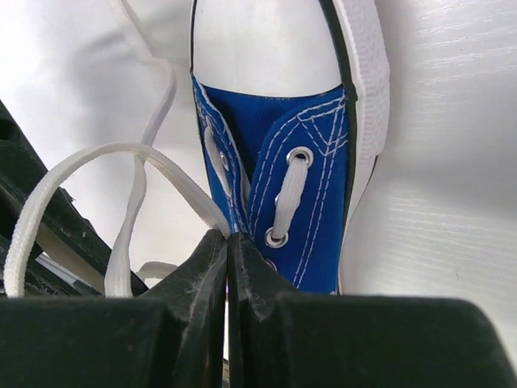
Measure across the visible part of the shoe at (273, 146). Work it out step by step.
Physical size ≈ 7.6 cm
Endpoints: (203, 146), (383, 146)
Apparent size = 383 − 203 = 180 px
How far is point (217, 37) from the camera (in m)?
0.126
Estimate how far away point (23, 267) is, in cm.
10.6
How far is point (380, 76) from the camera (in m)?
0.118
